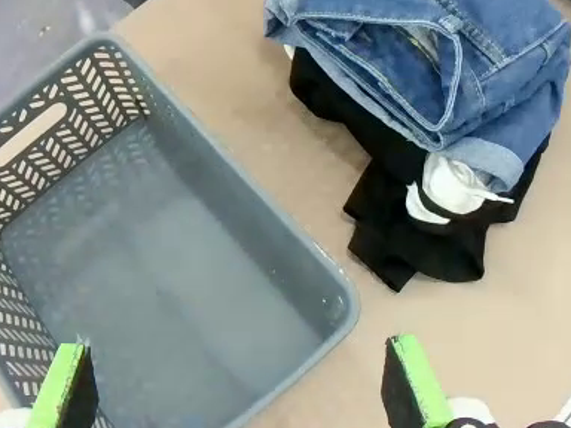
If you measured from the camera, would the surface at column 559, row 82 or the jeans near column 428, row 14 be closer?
jeans near column 428, row 14

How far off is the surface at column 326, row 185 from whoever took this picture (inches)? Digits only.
18.9

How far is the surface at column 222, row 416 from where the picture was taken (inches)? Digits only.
16.4

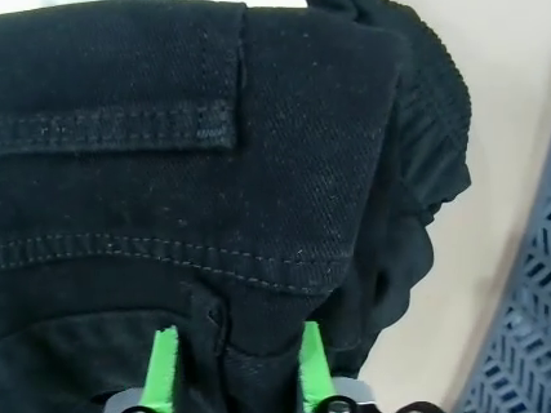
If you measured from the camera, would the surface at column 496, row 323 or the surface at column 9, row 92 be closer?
surface at column 9, row 92

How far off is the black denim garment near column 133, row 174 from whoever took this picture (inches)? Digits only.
4.5

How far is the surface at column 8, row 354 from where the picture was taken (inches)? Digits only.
5.3

